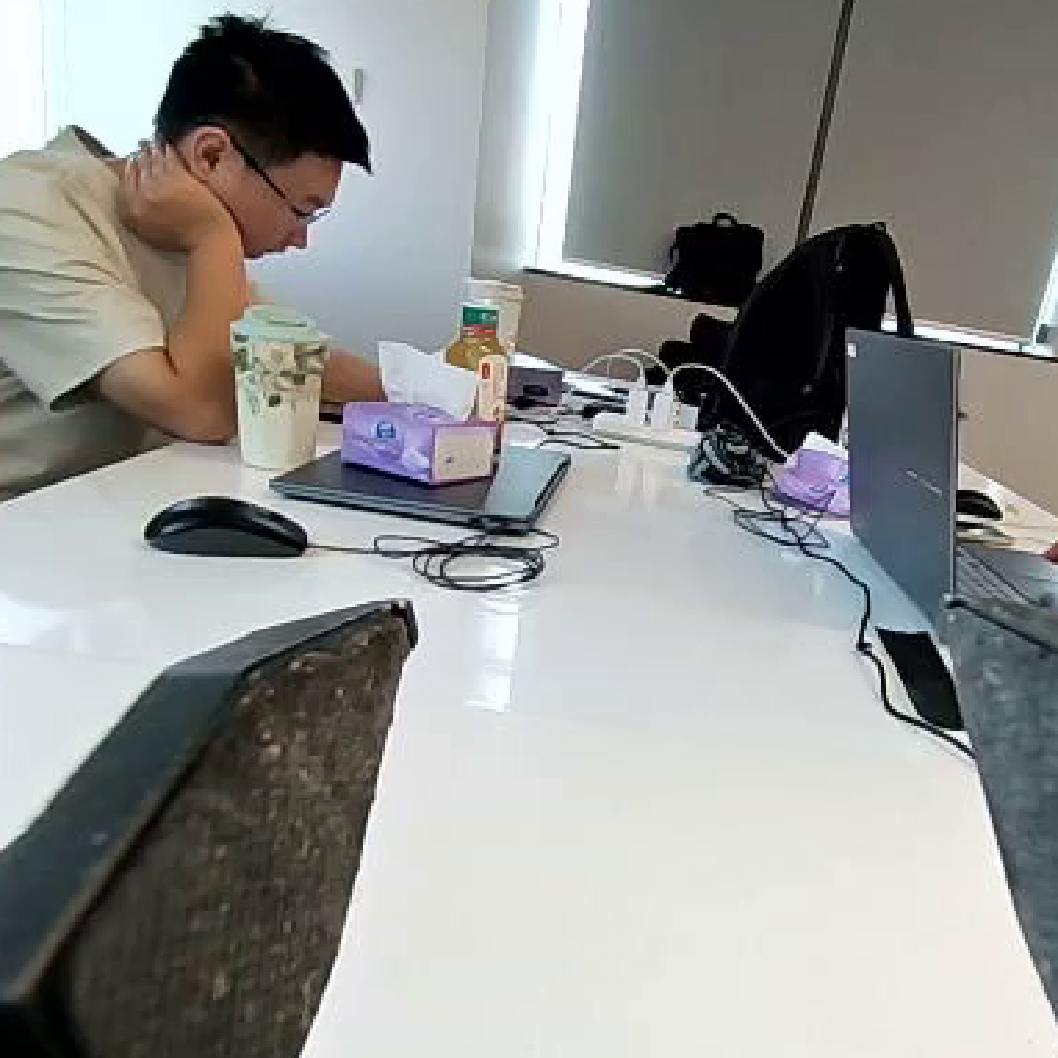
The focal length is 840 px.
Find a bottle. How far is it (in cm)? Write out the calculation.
Position in the image: (477, 347)
Edges: (477, 303), (477, 419)
Apparent size = 419 − 303 = 116 px
True size ≈ 12.7 cm
Distance = focal length × true size / apparent size = 840 × 12.7 / 116 = 92.0 cm
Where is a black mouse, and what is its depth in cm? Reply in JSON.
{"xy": [225, 527], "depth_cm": 61.7}
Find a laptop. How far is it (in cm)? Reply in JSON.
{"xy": [502, 505], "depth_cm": 79.9}
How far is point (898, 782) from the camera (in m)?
0.48
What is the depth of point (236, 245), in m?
0.97
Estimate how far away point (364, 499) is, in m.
0.76
